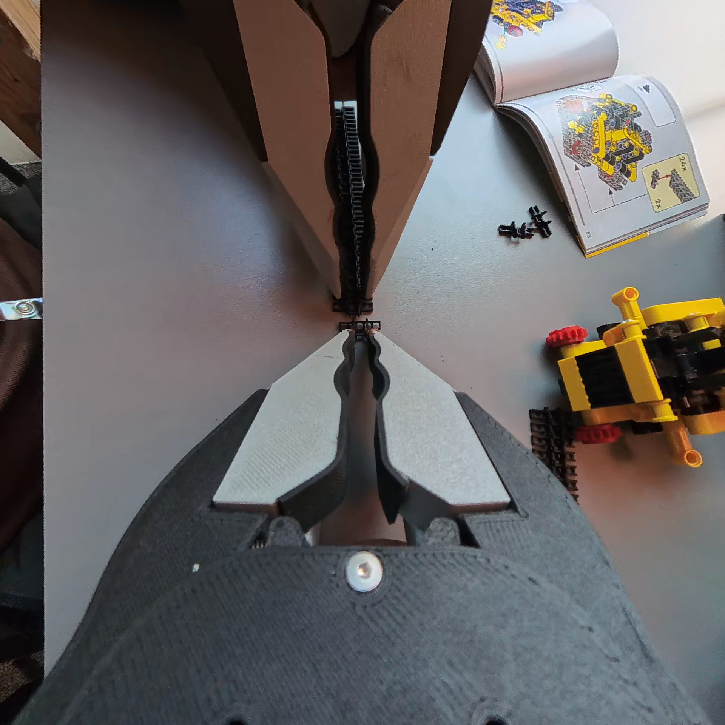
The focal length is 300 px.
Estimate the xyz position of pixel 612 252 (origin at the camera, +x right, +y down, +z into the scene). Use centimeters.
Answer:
(15.1, -6.6, 18.4)

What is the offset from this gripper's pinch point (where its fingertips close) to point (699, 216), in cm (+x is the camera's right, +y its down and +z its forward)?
(21.8, -8.1, 4.4)

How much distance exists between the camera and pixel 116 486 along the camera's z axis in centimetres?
12.9

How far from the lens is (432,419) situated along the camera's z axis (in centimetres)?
8.5

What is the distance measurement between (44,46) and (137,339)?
7.63 inches

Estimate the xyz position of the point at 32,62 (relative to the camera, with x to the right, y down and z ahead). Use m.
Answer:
(-0.747, -0.678, 0.688)

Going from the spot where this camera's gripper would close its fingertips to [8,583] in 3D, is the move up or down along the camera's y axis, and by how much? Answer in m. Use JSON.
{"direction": "down", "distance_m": 0.161}

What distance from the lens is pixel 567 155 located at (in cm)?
18.1

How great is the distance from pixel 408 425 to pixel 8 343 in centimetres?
27.1

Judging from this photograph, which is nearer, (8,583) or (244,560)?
(244,560)

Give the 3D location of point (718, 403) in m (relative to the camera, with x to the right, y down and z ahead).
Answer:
(0.144, 0.017, 0.123)

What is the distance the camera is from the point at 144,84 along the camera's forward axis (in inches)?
7.05

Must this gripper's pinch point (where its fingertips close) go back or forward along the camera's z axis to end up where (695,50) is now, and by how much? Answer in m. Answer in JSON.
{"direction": "forward", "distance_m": 0.085}

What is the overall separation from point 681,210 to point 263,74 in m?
0.253

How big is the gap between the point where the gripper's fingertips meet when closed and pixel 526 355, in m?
0.089

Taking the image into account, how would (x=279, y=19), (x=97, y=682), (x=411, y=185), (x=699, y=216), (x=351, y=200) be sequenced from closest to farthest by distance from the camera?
(x=97, y=682) → (x=279, y=19) → (x=411, y=185) → (x=351, y=200) → (x=699, y=216)

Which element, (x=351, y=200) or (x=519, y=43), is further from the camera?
(x=519, y=43)

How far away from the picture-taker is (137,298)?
0.489 ft

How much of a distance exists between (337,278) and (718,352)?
15.1 cm

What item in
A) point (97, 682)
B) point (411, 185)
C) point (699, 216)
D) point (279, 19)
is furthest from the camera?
point (699, 216)

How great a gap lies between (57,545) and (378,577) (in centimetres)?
14.9

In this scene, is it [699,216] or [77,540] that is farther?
[699,216]

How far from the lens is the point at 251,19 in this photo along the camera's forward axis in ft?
0.289

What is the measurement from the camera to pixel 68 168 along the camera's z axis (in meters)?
0.161

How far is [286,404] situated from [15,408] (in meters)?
0.231

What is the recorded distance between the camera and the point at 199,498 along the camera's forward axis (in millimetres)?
65

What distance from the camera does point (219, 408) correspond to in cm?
14.1
